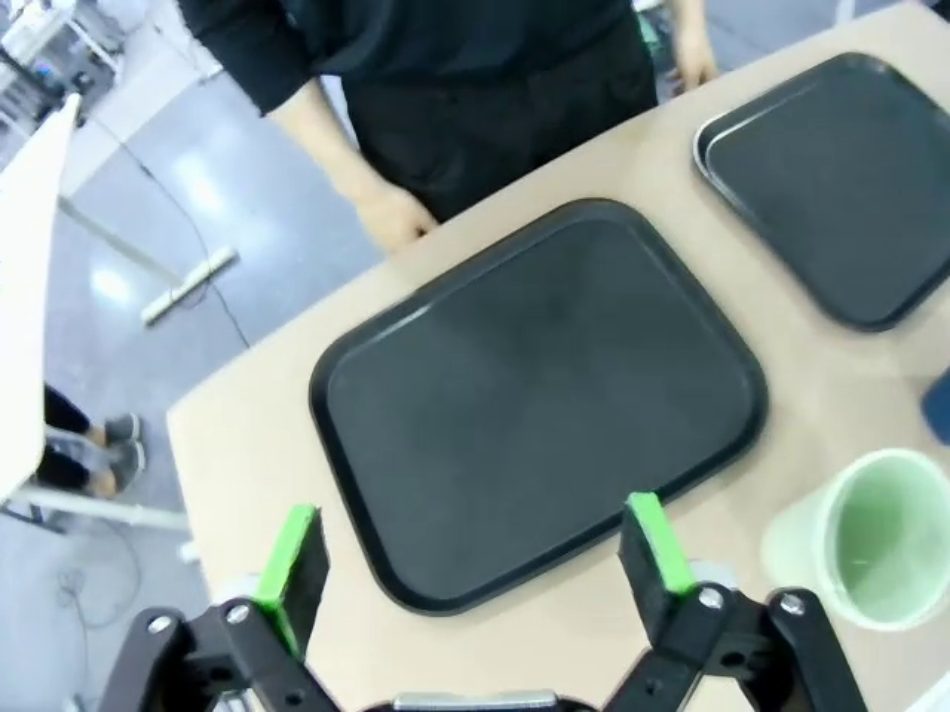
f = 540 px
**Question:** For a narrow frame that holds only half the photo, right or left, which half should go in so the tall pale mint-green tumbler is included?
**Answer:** Right.

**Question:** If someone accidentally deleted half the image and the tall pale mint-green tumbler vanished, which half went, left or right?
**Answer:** Right.

